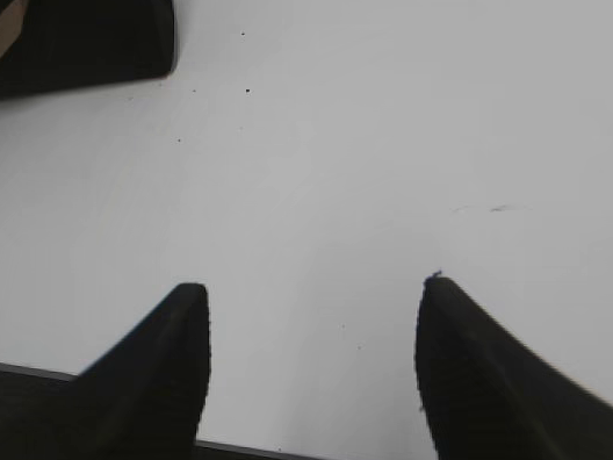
Checking: how far is the spot at pixel (265, 261) from my camera right now?
A. 41 mm
B. 340 mm
C. 83 mm
D. 168 mm

B. 340 mm

Checking: how far is the spot at pixel (321, 158) from my camera right now?
A. 720 mm
B. 371 mm

B. 371 mm

Checking: how far is the spot at pixel (499, 81) from my camera right now?
A. 385 mm
B. 240 mm
C. 618 mm

A. 385 mm

Checking: how far is the spot at pixel (222, 322) from my camera right now?
A. 178 mm
B. 324 mm
C. 98 mm

B. 324 mm

Checking: how far is the spot at pixel (196, 210) from my camera right now?
A. 77 mm
B. 129 mm
C. 216 mm
D. 362 mm

D. 362 mm

Checking: how far is the spot at pixel (365, 430) from my camera right now?
A. 91 mm
B. 162 mm
C. 286 mm

C. 286 mm

How far does the spot at pixel (492, 210) lie from the point of view of this shot?
A. 337 mm
B. 955 mm
C. 567 mm
D. 1608 mm

A. 337 mm

Quick check: how far is the spot at pixel (365, 430) from the spot at pixel (265, 261)?
A. 186 mm
B. 110 mm

B. 110 mm

